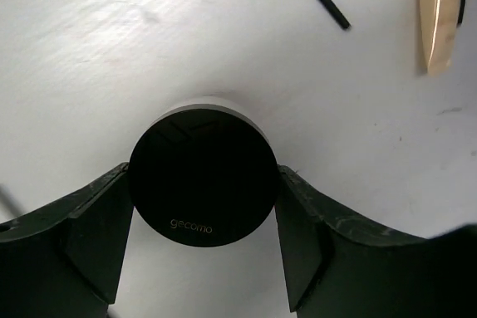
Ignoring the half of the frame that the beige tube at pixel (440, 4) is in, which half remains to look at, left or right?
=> Left
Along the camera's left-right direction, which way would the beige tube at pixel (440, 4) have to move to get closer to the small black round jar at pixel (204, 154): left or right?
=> Left
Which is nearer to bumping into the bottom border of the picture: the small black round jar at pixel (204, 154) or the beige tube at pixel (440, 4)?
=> The small black round jar
